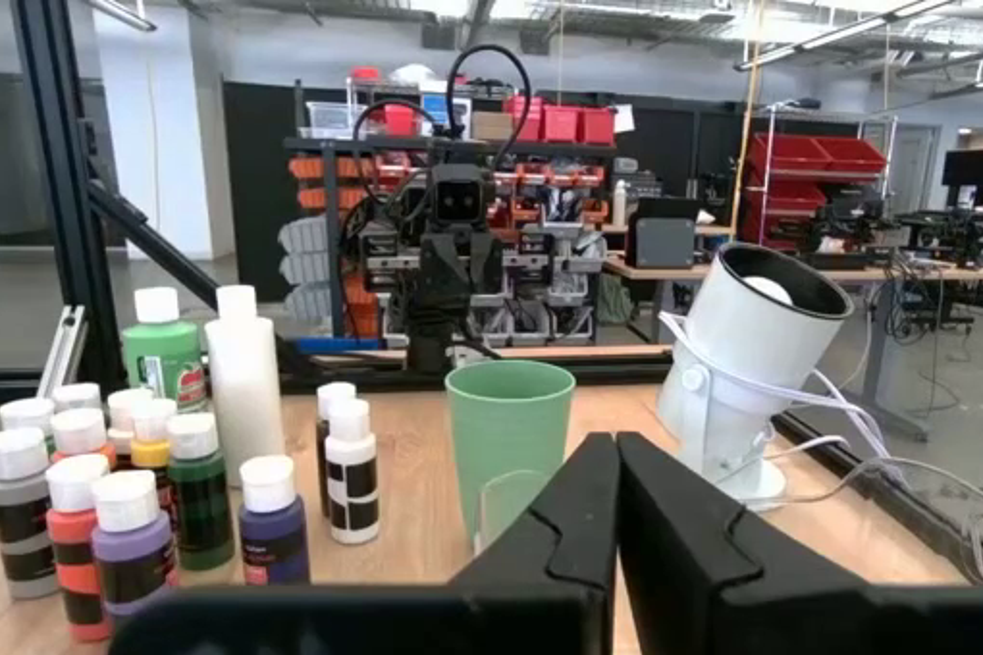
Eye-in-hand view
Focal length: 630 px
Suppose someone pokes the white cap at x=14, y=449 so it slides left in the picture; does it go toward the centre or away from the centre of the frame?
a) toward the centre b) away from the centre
b
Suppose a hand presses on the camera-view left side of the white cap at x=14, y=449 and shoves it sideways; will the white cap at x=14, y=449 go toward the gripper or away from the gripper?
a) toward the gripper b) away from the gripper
a
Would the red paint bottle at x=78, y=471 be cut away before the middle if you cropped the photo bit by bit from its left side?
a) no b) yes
b
